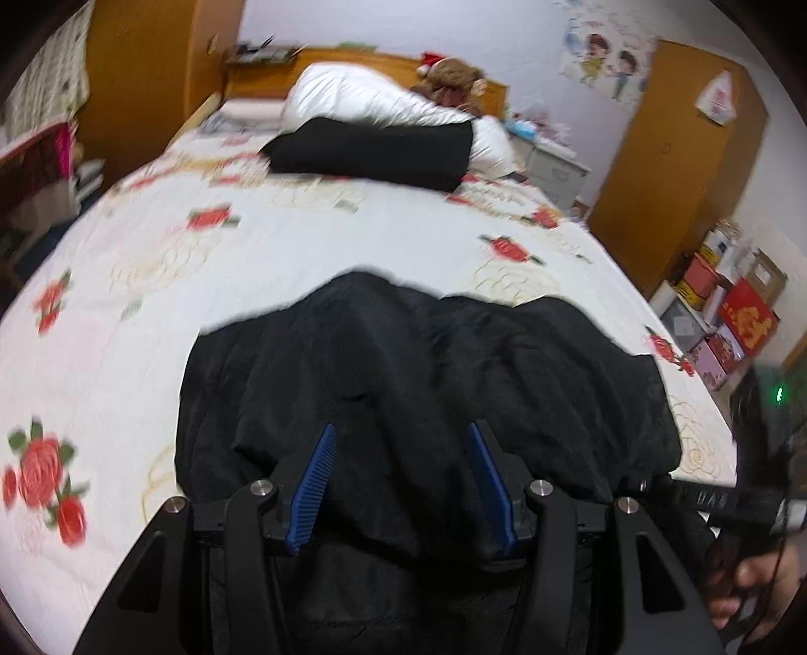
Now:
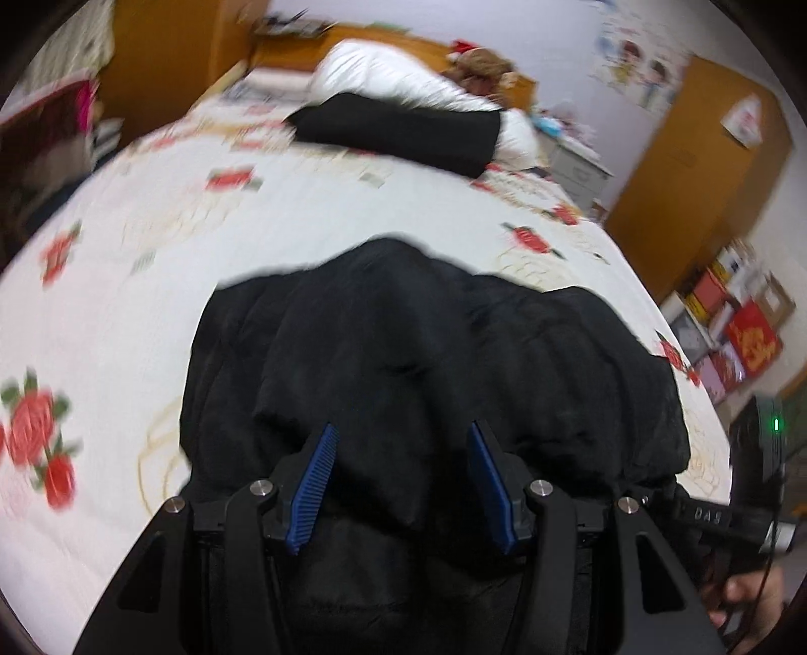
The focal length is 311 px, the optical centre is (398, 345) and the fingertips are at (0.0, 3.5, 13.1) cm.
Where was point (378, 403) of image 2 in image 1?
[341, 432]
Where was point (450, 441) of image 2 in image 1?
[404, 464]
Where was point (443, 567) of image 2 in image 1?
[428, 579]
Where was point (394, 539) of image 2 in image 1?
[373, 556]
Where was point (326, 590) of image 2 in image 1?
[312, 606]
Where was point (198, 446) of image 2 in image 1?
[192, 486]
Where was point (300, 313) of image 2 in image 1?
[269, 355]
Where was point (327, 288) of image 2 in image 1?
[292, 329]
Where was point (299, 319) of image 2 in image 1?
[269, 364]
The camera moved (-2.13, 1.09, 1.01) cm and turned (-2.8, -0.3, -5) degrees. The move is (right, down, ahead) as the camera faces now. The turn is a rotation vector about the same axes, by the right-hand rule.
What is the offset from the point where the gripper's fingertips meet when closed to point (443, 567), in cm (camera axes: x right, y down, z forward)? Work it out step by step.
In image 1: (428, 579)
Lens distortion: too large to triangulate
Depth by eye ≈ 13.8 cm
Right of the camera ≈ 2.5 cm
Down from the camera ≈ 12.2 cm
Offset = (right, down, depth) − fingertips = (2.5, 12.2, 13.8) − (0.0, 3.5, 13.1) = (2.5, 8.7, 0.7) cm
Between the fingers? no
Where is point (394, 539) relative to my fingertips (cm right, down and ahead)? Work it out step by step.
In image 1: (373, 556)
Lens distortion: too large to triangulate
Depth by eye ≈ 14.4 cm
Right of the camera ≈ -0.2 cm
Down from the camera ≈ 10.4 cm
Offset = (right, down, depth) − fingertips = (-0.2, 10.4, 14.4) − (0.0, 3.5, 13.1) = (-0.2, 6.9, 1.3) cm
Between the fingers? no
